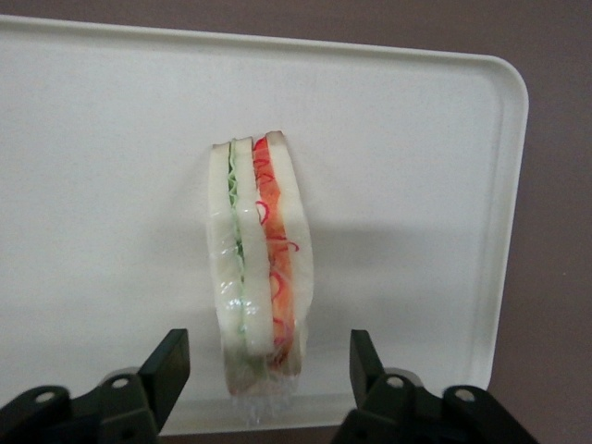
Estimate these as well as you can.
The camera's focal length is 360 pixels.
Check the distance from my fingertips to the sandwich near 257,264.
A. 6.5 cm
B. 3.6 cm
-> B. 3.6 cm
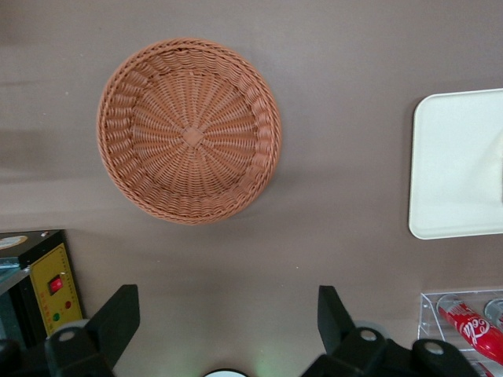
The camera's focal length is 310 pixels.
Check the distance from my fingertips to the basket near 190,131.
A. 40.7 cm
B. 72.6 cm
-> A. 40.7 cm
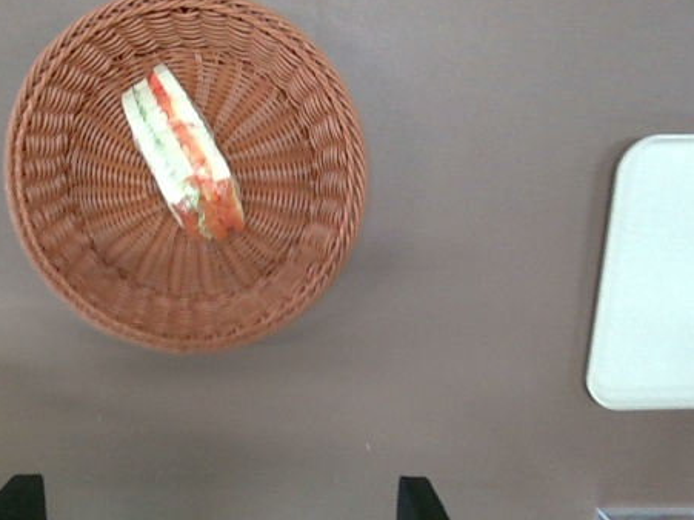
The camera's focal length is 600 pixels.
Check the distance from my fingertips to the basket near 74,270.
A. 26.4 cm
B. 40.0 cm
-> B. 40.0 cm
